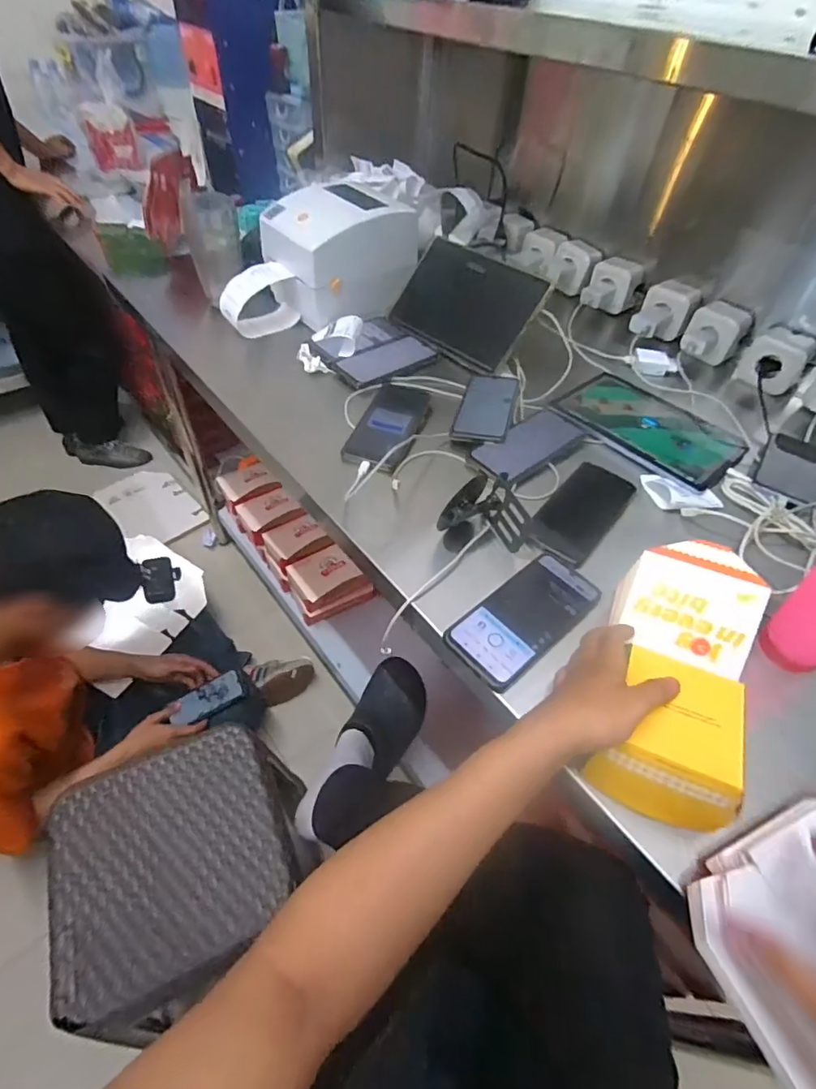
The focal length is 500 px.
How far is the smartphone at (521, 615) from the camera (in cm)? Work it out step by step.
Opposite edges: (471, 667), (575, 570)
Actual size across the view ≈ 14.6 cm
Apparent size = √((575 − 471)² + (667 − 570)²) = 142 px
Depth = focal length × actual size ÷ apparent size = 500 × 14.6 ÷ 142 = 51.4 cm
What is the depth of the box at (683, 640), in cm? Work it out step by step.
Opposite edges: (705, 542), (656, 822)
Actual size across the view ≈ 24.6 cm
Apparent size = √((705 − 656)² + (822 − 542)²) = 284 px
Depth = focal length × actual size ÷ apparent size = 500 × 24.6 ÷ 284 = 43.3 cm
